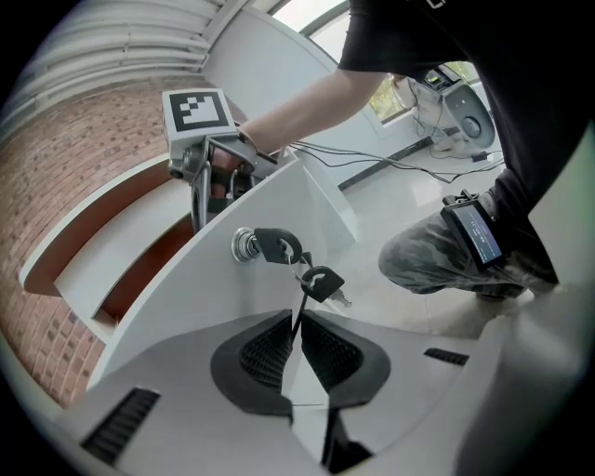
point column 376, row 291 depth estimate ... 54 centimetres
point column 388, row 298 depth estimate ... 48 centimetres
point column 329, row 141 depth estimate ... 146 centimetres
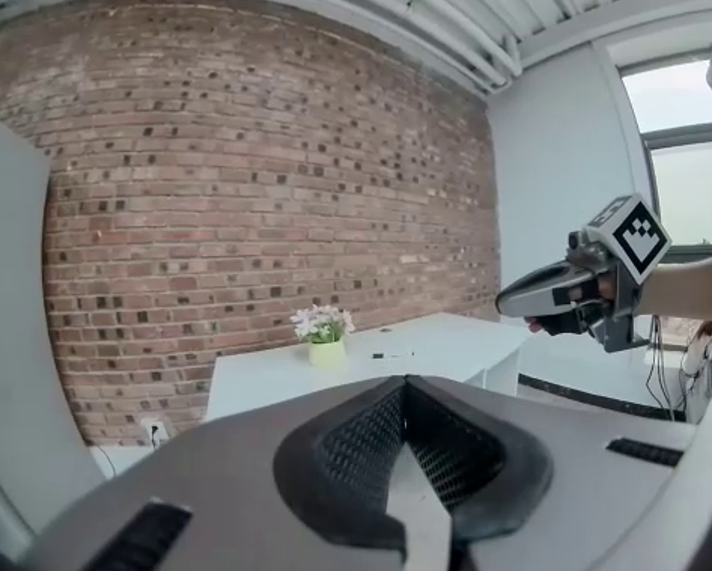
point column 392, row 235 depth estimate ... 118 centimetres
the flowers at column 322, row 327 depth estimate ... 75 centimetres
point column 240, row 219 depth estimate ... 88 centimetres
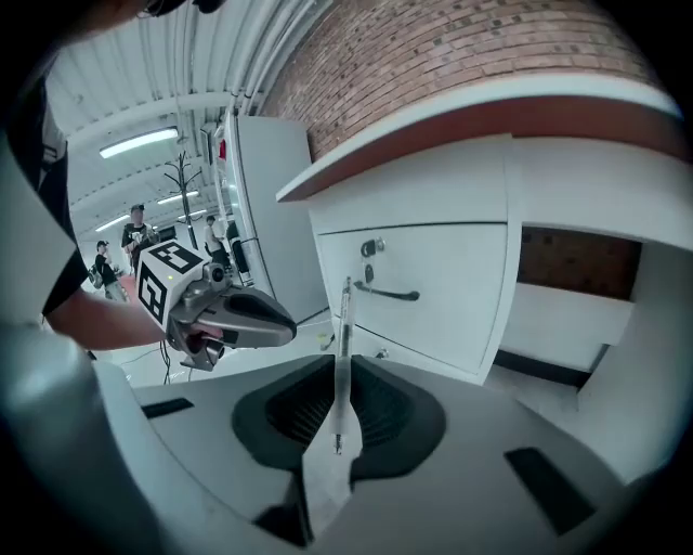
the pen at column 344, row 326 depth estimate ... 13 centimetres
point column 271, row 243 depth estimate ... 102 centimetres
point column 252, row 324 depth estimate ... 16 centimetres
